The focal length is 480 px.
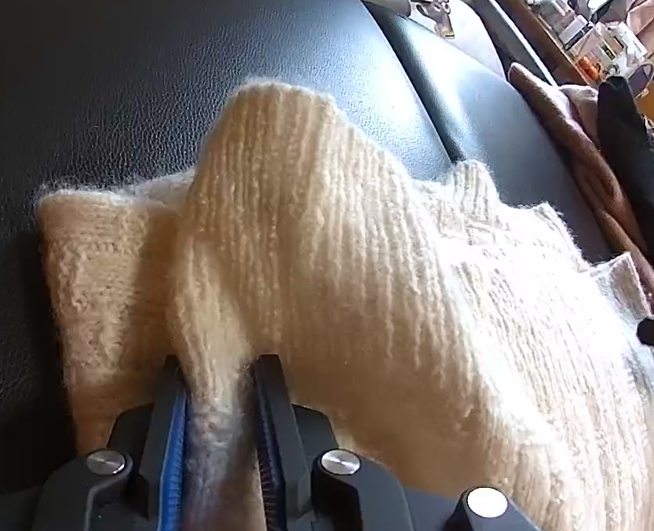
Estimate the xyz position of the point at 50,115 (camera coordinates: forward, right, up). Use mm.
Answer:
(156, -104, 58)

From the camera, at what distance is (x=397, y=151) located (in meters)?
0.292

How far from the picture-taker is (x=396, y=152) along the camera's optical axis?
29.1cm

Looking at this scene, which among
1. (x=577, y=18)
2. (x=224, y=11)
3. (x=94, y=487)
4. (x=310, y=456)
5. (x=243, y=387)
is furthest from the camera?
(x=577, y=18)

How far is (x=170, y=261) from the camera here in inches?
5.38

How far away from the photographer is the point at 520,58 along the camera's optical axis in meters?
0.941

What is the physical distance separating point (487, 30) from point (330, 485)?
3.832ft

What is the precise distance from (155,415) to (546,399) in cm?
19.7

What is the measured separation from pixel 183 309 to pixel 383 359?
5.5 centimetres

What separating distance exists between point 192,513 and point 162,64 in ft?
0.633

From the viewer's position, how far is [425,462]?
133 millimetres

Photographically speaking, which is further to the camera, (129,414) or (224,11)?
(224,11)

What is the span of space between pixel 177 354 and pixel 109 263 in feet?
0.122

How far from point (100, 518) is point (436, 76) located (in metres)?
0.428

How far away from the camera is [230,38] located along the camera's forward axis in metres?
0.250

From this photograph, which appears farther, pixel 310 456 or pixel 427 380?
pixel 427 380

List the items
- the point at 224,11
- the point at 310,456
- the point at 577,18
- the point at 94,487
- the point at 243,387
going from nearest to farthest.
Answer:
the point at 94,487, the point at 310,456, the point at 243,387, the point at 224,11, the point at 577,18

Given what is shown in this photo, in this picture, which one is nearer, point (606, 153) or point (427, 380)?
point (427, 380)

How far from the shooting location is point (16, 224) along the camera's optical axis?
13.1 cm

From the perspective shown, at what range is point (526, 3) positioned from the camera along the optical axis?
1301 millimetres

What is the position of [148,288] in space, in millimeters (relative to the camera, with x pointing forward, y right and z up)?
(131, -50, -7)

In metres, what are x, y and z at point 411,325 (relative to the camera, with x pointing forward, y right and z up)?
(0.130, 0.023, -0.016)

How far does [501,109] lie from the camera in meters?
0.486
